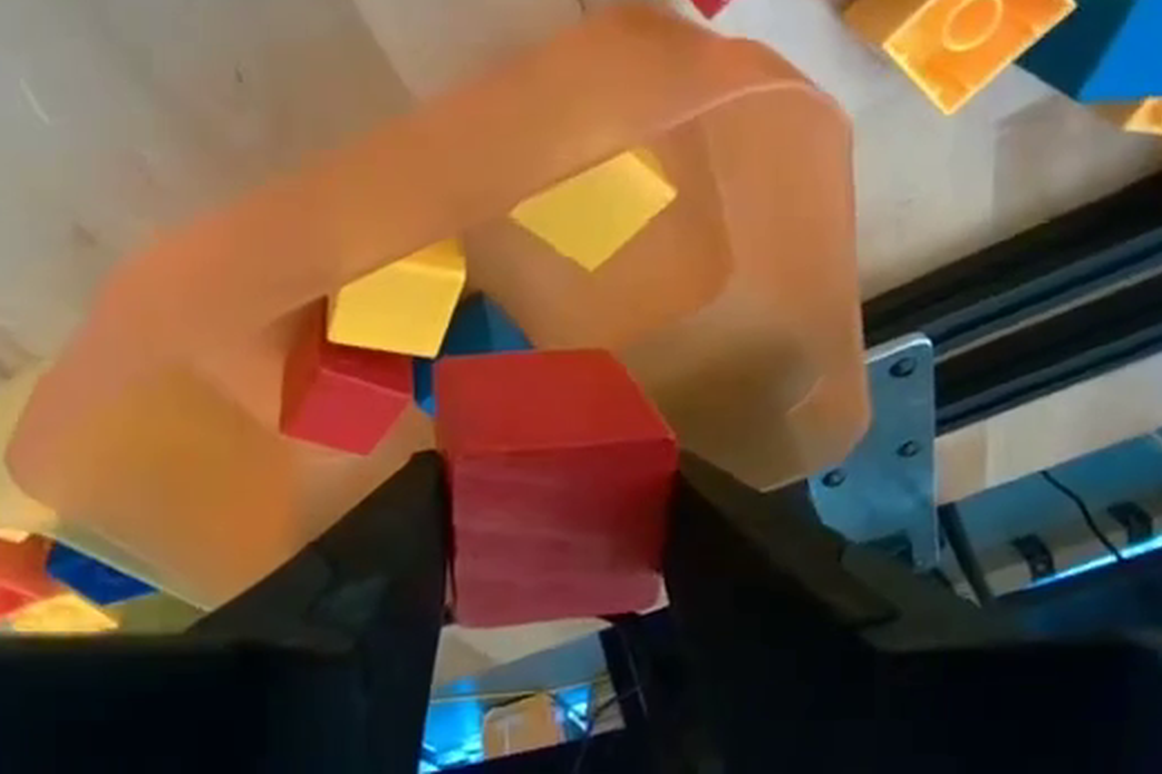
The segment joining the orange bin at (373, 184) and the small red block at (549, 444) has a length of 9.9 centimeters.
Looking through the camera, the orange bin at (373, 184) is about 16.9 centimeters away.
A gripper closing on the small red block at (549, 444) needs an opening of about 3.1 centimeters.
